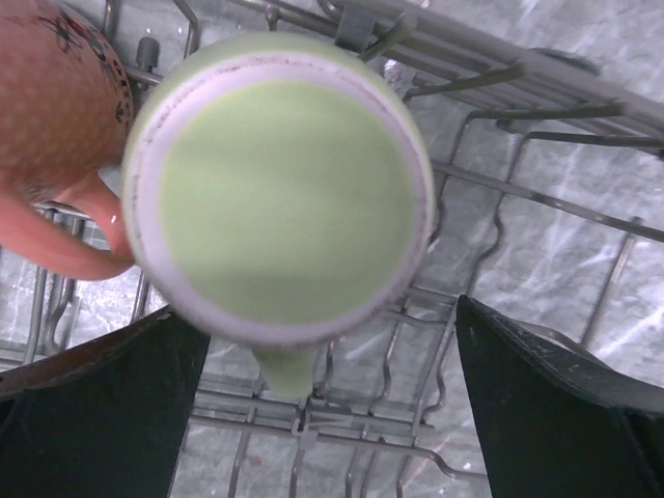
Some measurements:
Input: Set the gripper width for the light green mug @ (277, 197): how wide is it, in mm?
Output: About 59 mm across.
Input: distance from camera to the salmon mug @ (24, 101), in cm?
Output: It's 10.3 cm away.
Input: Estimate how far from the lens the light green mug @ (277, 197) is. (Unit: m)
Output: Maybe 0.082 m.
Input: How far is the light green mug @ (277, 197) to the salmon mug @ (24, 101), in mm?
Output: About 71 mm apart.
